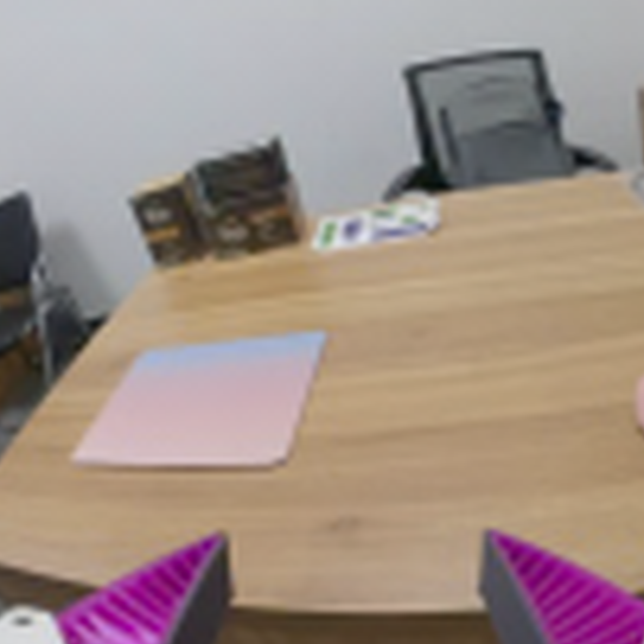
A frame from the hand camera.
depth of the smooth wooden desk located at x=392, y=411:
19.7 inches
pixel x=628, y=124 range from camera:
68.9 inches
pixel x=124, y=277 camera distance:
99.5 inches
